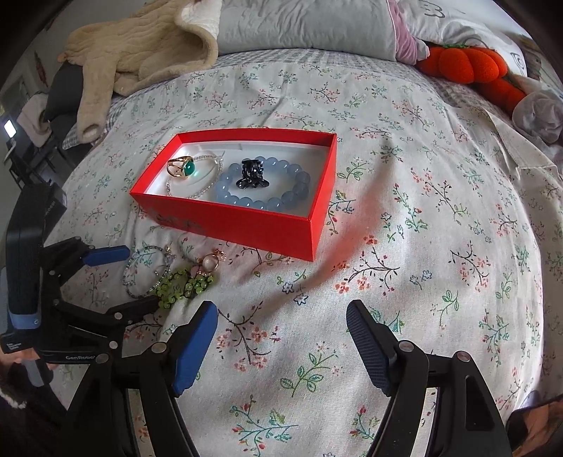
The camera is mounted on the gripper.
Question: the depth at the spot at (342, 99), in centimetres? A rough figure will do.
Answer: Approximately 30 cm.

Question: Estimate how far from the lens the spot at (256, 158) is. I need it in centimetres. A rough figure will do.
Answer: That's 17 cm.

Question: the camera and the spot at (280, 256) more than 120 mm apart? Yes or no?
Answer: Yes.

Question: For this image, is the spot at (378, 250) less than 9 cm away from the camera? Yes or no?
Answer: No.

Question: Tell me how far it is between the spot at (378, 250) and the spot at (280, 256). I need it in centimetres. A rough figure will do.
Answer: Estimated: 8 cm.

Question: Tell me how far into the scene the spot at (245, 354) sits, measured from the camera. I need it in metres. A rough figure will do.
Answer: Estimated at 0.14 m.

